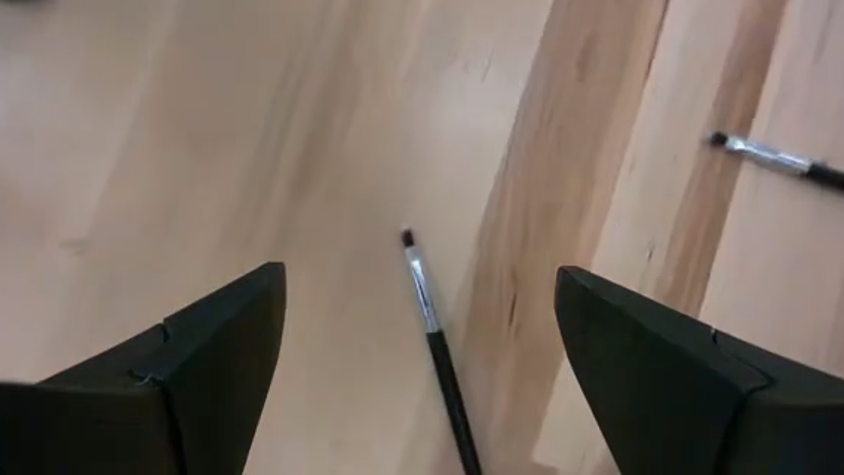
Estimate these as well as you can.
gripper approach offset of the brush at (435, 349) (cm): 4.9
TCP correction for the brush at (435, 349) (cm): 1.0 right and 5.0 down
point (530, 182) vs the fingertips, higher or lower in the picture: higher
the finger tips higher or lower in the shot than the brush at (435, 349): higher
